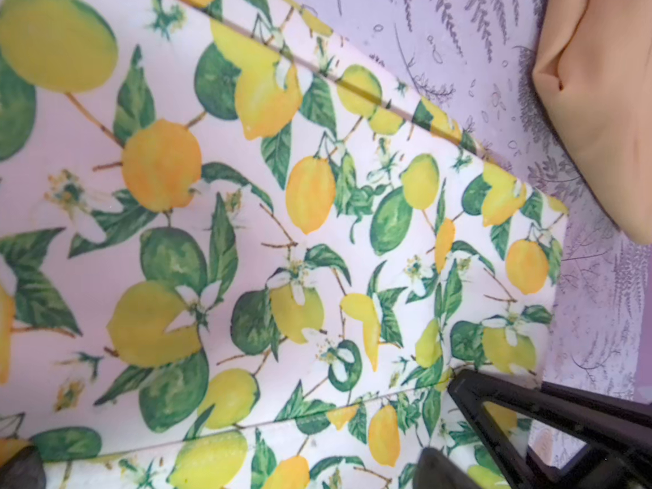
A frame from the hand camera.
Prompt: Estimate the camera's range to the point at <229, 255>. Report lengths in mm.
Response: 118 millimetres

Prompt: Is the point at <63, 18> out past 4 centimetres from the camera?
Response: Yes

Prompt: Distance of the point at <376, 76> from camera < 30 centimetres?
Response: Yes

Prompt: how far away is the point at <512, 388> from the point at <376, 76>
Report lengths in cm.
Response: 14.0 centimetres

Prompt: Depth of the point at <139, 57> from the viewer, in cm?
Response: 9.4 centimetres

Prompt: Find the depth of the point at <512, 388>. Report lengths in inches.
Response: 7.6 inches

